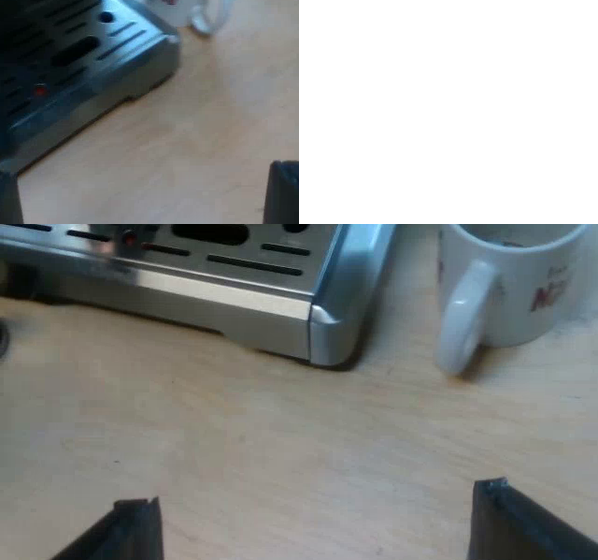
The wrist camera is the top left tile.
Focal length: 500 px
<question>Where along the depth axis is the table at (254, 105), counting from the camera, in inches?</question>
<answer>Roughly 21 in from the viewpoint.</answer>
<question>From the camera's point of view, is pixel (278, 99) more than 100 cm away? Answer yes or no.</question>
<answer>No.</answer>
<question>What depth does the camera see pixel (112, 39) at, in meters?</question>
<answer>Somewhere near 0.49 m.</answer>
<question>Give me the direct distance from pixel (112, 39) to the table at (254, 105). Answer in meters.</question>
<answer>Approximately 0.17 m.</answer>
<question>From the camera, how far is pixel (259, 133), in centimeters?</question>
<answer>The depth is 51 cm.</answer>
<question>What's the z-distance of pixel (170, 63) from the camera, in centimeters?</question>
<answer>That's 51 cm.</answer>
